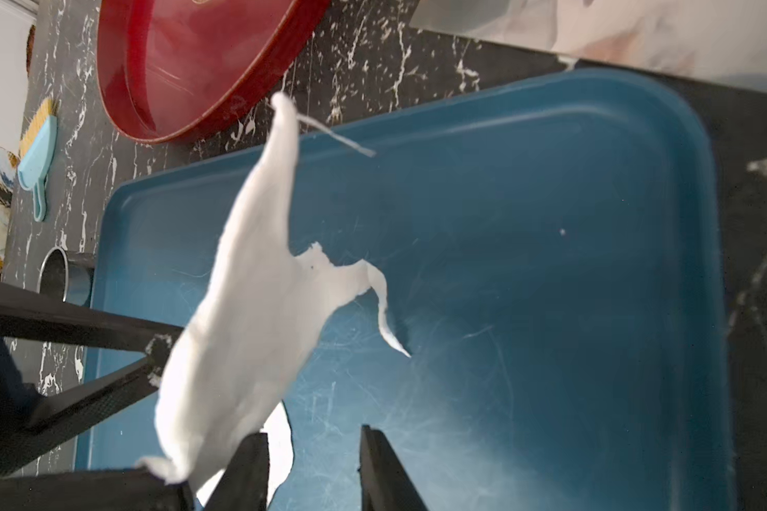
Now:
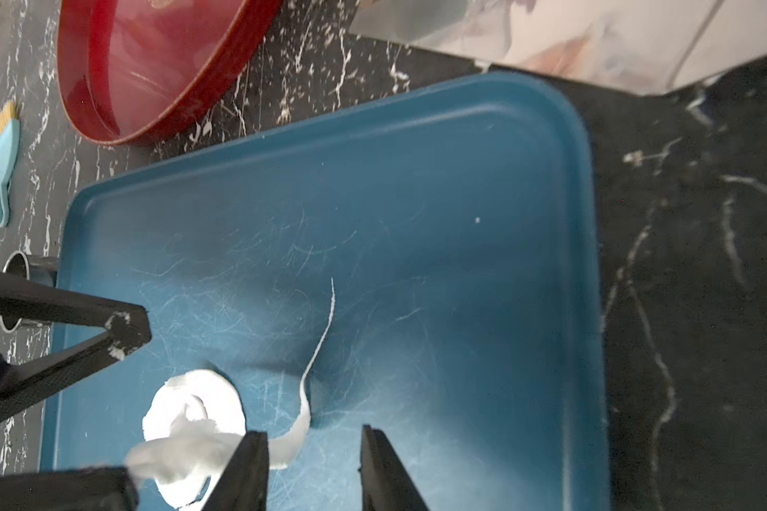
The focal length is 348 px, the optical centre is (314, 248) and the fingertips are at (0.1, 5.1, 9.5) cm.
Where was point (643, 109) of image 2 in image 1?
out of view
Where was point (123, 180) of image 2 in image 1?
[161, 178]
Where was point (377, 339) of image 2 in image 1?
[442, 356]
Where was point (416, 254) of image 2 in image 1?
[489, 266]
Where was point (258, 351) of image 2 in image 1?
[306, 361]
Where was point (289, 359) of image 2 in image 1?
[340, 371]
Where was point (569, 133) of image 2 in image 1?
[686, 138]
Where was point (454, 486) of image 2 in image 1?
out of view
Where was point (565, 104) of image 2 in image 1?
[681, 105]
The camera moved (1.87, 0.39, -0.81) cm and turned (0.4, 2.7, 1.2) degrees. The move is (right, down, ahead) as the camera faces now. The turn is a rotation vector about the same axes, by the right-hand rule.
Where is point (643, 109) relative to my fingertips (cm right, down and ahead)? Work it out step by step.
In image 1: out of view, so can't triangulate
Depth by eye ≈ 11.6 cm
Right of the camera ≈ 11.0 cm
Down from the camera ≈ -4.3 cm
Offset = (right, down, depth) - fingertips = (11.0, -4.3, 11.6) - (0.1, 5.1, 9.5) = (10.9, -9.4, 2.1) cm
If I closed now, would that point be between the fingertips? no
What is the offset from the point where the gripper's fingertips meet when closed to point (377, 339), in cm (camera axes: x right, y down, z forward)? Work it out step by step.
In image 1: (442, 356)
Lens distortion: small
Without the rotation = (442, 356) rotated by (-0.4, -2.7, -1.2) degrees = (426, 354)
Shift in x = 426 - 377 = 49 px
Pixels from centre = 426 - 314 = 112 px
Depth = (focal length * move right - pixels from centre * move ahead) / shift = (348 * 1.87 - 112 * (-0.81)) / 49 = (650.76 - (-90.72)) / 49 = 741.48 / 49 = 15.1 cm
Right of the camera ≈ 2.7 cm
Down from the camera ≈ 3.7 cm
Offset = (right, down, depth) - fingertips = (2.7, 3.7, 15.1) - (0.1, 5.1, 9.5) = (2.6, -1.4, 5.6) cm
If I closed now, would that point be between the fingertips? no
